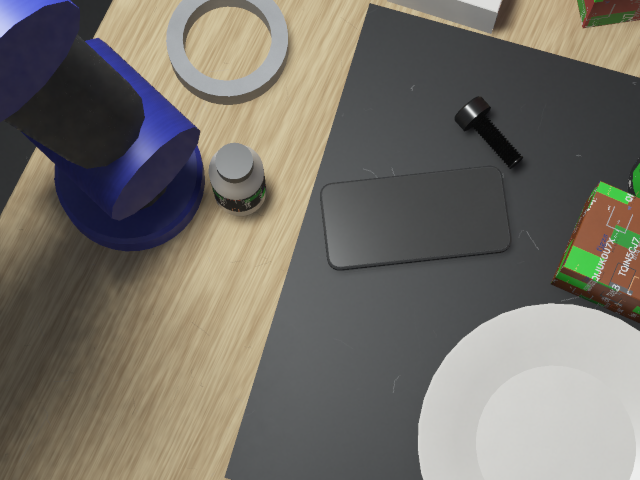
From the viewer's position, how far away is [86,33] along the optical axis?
199.4 centimetres

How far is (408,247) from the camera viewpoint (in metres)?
1.31

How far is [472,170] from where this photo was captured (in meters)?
1.32

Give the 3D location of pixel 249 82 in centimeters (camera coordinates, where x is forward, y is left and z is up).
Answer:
(132.3, 6.0, 13.4)

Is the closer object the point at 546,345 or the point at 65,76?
the point at 65,76

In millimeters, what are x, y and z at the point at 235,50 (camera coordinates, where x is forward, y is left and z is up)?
(1355, 73, 165)

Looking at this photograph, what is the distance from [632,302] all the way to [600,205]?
0.08 meters

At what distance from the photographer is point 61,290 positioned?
1.31 meters

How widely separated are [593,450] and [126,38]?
530mm

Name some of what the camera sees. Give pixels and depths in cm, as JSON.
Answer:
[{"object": "bolt", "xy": [487, 130], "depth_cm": 131.4}]

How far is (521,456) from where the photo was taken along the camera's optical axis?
1.27 meters

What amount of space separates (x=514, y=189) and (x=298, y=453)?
0.29 metres

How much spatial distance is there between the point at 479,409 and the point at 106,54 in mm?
418

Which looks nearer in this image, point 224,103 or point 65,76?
point 65,76

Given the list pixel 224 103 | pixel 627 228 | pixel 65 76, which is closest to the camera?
pixel 65 76

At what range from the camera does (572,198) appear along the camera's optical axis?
1324 millimetres

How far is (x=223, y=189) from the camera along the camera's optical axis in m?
1.25

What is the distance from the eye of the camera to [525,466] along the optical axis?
127.0cm
